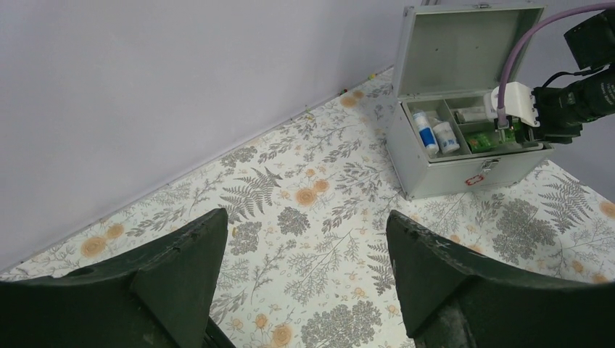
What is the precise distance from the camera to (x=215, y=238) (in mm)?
129

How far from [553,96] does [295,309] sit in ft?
1.632

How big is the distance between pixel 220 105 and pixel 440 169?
41.5 cm

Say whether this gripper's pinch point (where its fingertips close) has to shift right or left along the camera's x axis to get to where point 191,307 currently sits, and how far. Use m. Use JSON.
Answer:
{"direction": "left", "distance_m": 0.038}

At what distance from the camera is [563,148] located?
2.288 ft

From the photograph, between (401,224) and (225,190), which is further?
(225,190)

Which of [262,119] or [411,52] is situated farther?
[262,119]

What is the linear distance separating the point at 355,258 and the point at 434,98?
34.8 centimetres

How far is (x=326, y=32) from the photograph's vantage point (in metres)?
0.628

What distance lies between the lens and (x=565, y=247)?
0.582m

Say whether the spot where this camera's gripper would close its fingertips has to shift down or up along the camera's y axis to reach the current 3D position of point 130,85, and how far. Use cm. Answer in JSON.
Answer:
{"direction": "up", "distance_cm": 15.2}

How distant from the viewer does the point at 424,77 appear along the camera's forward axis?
61.5cm

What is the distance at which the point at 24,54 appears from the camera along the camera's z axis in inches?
13.73

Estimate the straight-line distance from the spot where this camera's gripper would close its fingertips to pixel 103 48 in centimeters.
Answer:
40.2

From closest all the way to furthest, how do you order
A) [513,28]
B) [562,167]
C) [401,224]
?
[401,224] < [513,28] < [562,167]

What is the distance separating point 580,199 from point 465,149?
0.311m

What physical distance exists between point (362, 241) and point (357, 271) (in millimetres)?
58

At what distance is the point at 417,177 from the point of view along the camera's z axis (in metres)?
0.569

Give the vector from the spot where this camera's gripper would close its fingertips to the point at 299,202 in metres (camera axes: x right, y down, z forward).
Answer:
(-0.017, 0.031, 0.460)

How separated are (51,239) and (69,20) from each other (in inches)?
15.16

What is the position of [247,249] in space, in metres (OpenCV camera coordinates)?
(-0.108, 0.128, 0.550)

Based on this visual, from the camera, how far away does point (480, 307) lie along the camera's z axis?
67mm

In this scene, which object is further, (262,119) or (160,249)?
(262,119)

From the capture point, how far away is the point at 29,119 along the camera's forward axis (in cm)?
39.5

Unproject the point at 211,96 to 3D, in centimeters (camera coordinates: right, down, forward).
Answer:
(-17.4, -14.5, 55.3)

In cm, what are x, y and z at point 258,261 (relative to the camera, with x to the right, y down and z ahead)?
(-8.7, 14.6, 54.0)

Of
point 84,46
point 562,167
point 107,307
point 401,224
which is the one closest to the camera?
point 107,307
